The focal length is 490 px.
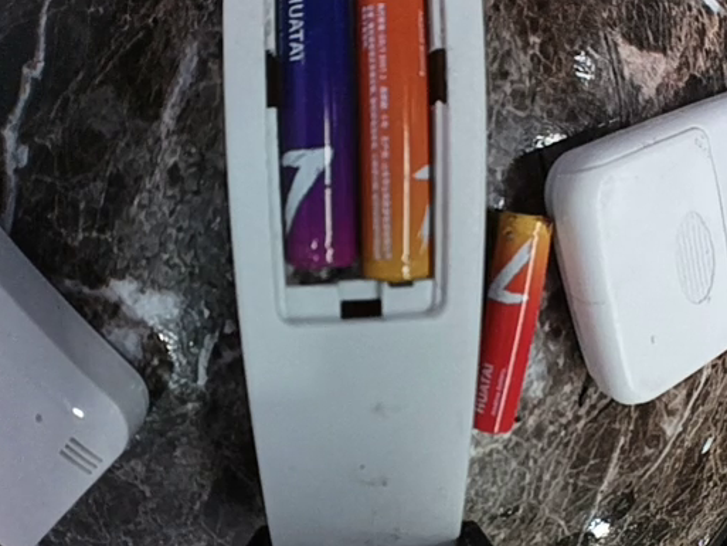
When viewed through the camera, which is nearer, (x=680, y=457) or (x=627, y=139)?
(x=627, y=139)

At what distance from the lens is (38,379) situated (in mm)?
68

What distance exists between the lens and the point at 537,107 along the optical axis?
0.088m

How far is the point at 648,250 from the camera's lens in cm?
7.8

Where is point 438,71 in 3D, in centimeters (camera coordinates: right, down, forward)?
(1.0, -2.8, 6.3)

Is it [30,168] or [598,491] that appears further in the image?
[598,491]

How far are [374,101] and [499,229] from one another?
0.037m

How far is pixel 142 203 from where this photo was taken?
8.2 centimetres

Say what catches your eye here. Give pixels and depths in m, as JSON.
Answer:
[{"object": "open remote", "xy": [370, 414], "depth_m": 0.072}]

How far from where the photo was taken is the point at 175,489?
0.094m

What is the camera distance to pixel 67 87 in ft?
0.249

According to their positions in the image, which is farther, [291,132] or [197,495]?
[197,495]

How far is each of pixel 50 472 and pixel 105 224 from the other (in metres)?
0.048

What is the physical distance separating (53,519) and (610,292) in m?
0.115

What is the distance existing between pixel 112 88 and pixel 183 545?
3.95 inches

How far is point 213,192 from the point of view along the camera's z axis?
0.084 metres

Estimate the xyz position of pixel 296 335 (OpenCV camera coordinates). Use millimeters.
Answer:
(-9, 9, 68)

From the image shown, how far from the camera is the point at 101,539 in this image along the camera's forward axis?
0.310ft
